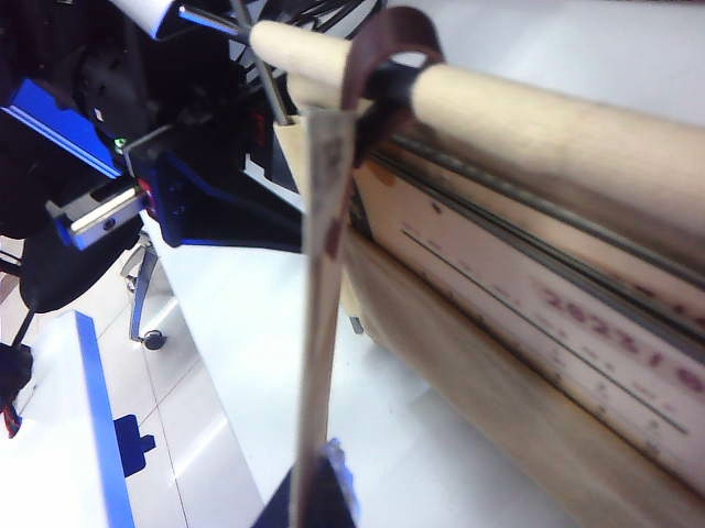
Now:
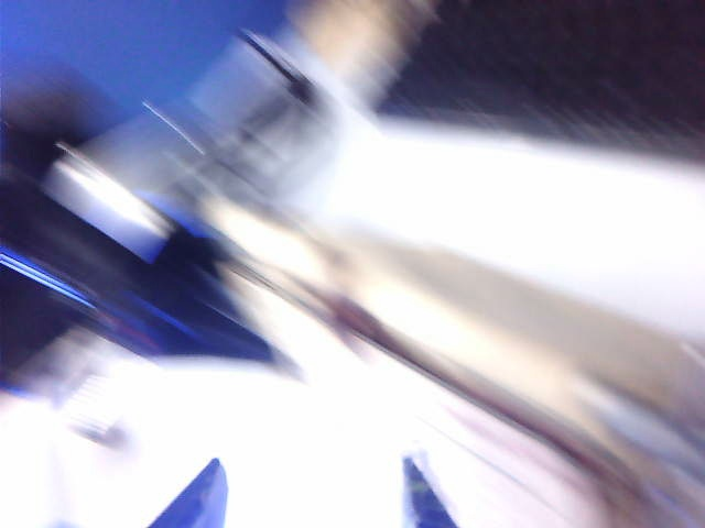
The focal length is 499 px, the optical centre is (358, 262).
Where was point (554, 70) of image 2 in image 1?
out of view
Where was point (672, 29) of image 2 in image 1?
out of view
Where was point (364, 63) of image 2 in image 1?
out of view
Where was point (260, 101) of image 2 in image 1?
out of view
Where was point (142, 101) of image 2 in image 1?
out of view
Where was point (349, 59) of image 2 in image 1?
out of view
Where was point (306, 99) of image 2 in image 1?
out of view
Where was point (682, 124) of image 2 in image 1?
out of view
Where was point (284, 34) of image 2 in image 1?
out of view
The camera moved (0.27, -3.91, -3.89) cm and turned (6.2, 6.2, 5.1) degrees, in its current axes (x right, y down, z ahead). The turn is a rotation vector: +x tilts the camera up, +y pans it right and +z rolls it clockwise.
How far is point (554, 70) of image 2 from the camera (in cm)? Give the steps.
In image 1: out of view, so can't triangulate
Depth ≈ 30.2 cm
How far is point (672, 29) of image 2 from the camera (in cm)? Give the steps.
In image 1: out of view, so can't triangulate
Depth ≈ 26.4 cm
